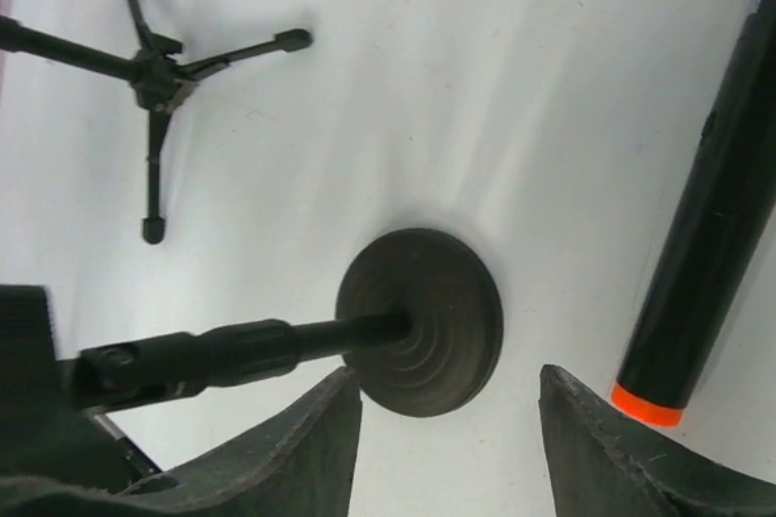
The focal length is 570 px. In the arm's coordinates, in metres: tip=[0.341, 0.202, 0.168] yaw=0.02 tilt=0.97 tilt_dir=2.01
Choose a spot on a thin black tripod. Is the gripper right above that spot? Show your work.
Thin black tripod: at (146, 75)
Going straight down, the gripper lands at: (608, 337)
Offset right in the picture ≈ -0.303 m
Offset up in the picture ≈ 0.172 m
Picture right, in the arm's axes = (cos(yaw), sin(yaw)) = (cos(0.02), sin(0.02)) = (1.000, 0.020)
Picture up, in the arm's axes = (-sin(yaw), cos(yaw)) = (-0.020, 1.000)
Move = offset right · picture right + offset up · picture up = -0.303 · (1.000, 0.020) + 0.172 · (-0.020, 1.000) = (-0.306, 0.166) m
Goal = tip + move = (0.341, 0.202) + (-0.306, 0.166) = (0.035, 0.368) m
Distance to move = √((-0.306)² + 0.166²) = 0.348 m
Lined up (within 0.02 m)? 0.348 ≥ 0.02, so no
